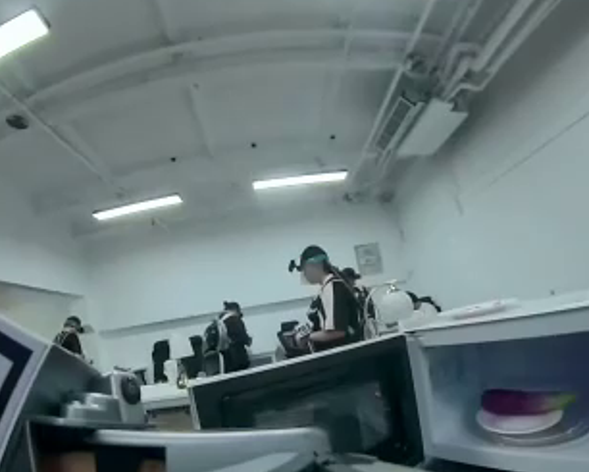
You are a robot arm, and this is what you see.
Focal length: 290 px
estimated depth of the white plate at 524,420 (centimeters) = 32
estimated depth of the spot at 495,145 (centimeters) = 256
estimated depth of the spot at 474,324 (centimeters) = 35
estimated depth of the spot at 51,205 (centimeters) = 386
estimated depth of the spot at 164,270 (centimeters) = 432
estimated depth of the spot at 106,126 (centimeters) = 298
